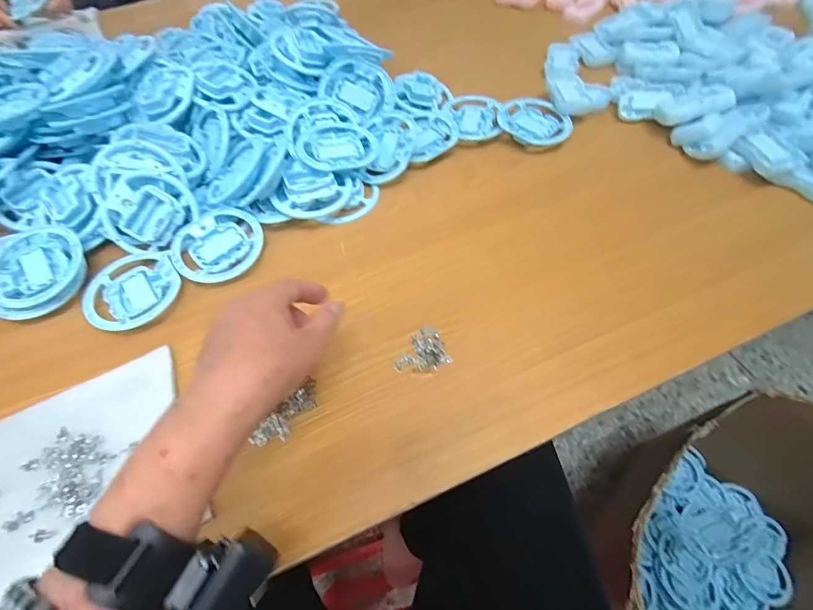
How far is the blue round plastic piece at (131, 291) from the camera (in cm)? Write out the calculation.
Edge pixels: (83, 292), (179, 291)
Real span ≈ 11.2 cm
Span in pixels = √((179 - 83)² + (292 - 291)²) = 96 px
Focal length ≈ 400 px
Depth = focal length · real span / span in pixels = 400 · 11.2 / 96 = 46.7 cm
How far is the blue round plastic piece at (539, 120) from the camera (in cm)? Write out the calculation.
Edge pixels: (496, 118), (573, 127)
Real span ≈ 11.4 cm
Span in pixels = √((573 - 496)² + (127 - 118)²) = 78 px
Depth = focal length · real span / span in pixels = 400 · 11.4 / 78 = 58.5 cm
